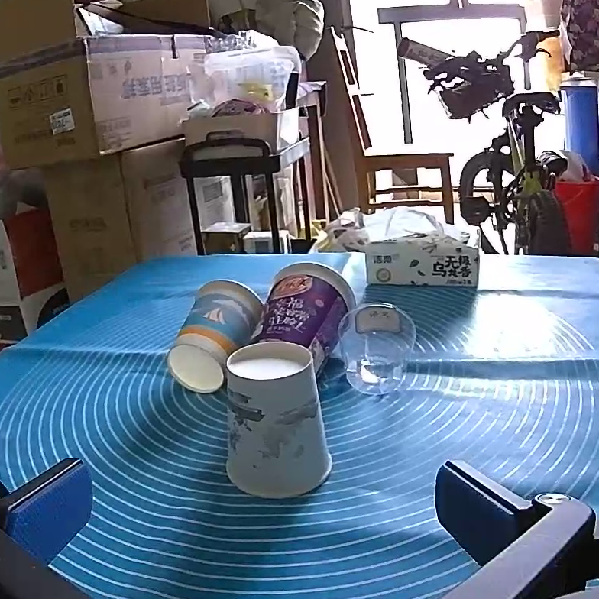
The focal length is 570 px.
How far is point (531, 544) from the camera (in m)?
0.076
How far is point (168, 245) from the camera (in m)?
1.164
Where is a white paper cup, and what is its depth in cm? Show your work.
Location: (275, 427)
Opposite edges: (278, 341), (278, 497)
Size in the image = 497 - 341 = 156 px
Physical size ≈ 9.5 cm
Distance = focal length · physical size / size in the image = 570 · 9.5 / 156 = 34.7 cm
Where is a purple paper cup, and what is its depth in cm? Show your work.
Location: (309, 299)
Opposite edges: (269, 295), (339, 328)
Size in the image = √((339 - 269)² + (328 - 295)²) = 77 px
Physical size ≈ 6.2 cm
Distance = focal length · physical size / size in the image = 570 · 6.2 / 77 = 45.9 cm
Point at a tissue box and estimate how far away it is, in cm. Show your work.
Location: (394, 262)
Opposite edges: (366, 259), (478, 262)
Size in the image = √((478 - 366)² + (262 - 259)²) = 112 px
Physical size ≈ 12.8 cm
Distance = focal length · physical size / size in the image = 570 · 12.8 / 112 = 65.1 cm
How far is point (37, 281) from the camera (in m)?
1.222
